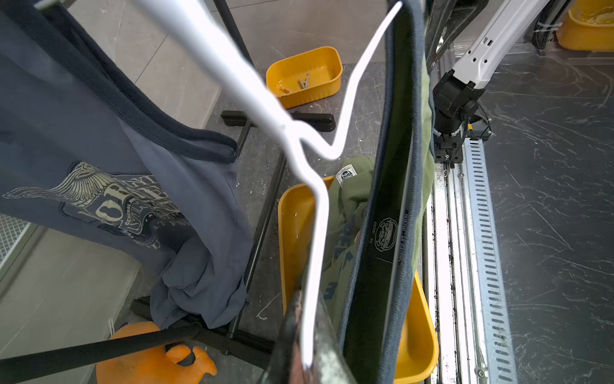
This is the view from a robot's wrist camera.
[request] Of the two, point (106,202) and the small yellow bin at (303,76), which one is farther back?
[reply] The small yellow bin at (303,76)
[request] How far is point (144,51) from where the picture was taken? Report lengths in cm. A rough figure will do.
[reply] About 60 cm
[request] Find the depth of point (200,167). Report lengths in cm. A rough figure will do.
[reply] About 27 cm
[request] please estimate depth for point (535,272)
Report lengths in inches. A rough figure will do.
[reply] About 16 in
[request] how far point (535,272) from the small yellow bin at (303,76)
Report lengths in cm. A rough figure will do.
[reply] About 76 cm
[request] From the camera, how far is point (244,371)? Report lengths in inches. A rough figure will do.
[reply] About 17 in
